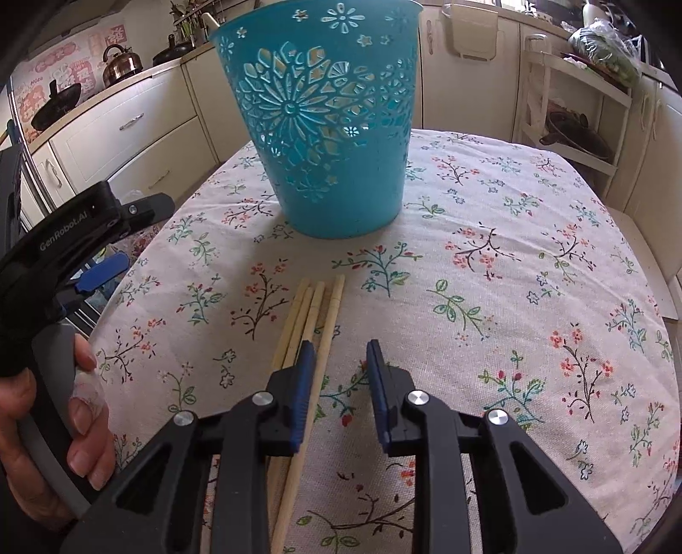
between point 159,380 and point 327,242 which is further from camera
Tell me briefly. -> Probably point 327,242.
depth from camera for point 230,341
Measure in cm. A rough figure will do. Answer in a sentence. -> That's 14 centimeters.
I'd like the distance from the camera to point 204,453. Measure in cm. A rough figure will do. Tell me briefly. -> Roughly 6 centimeters.
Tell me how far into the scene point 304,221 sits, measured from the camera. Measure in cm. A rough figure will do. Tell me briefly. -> About 18 centimeters from the camera.
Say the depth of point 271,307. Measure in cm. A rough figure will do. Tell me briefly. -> 16 centimeters or so.
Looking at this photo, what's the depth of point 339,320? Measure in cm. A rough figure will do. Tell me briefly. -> 15 centimeters or so.
